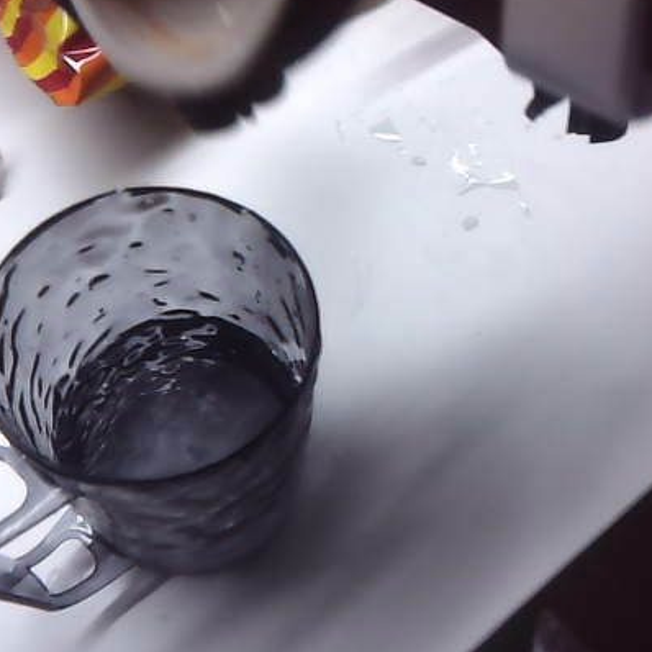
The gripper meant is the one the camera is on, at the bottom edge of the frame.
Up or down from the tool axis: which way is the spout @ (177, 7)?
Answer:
up
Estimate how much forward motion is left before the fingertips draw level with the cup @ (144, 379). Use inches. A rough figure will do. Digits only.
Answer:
6
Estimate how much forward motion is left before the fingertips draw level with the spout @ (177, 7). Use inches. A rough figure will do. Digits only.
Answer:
2
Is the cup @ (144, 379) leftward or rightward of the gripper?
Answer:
left
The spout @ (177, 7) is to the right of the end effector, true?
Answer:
Nope
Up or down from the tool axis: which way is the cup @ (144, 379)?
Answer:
down
